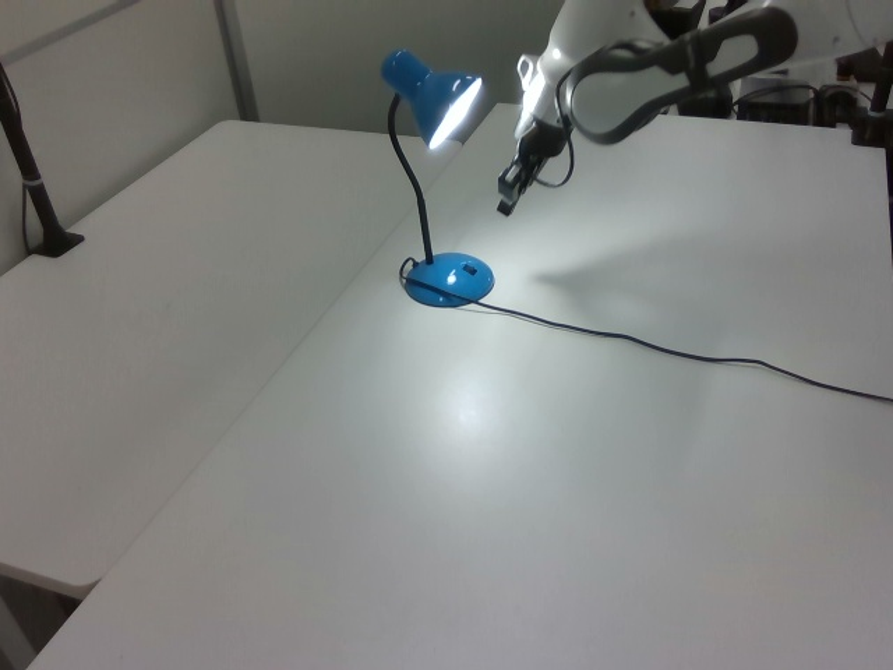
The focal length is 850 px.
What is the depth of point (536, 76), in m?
1.090
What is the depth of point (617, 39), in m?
1.023
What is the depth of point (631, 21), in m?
1.005
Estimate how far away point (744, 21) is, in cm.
86.1
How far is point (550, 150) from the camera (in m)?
1.144
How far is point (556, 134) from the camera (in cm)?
112.5
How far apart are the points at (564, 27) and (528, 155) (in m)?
0.180
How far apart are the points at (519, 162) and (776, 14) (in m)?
0.398
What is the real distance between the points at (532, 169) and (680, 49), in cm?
31.8
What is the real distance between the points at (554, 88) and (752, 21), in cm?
27.7
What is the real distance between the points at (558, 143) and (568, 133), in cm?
1.8
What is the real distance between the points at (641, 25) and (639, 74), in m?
0.115
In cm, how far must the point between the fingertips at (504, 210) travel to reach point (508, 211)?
1.3
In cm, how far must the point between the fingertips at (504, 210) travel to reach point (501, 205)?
1.9
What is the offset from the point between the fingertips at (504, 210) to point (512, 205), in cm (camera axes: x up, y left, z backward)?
0.3, -1.1, 2.0
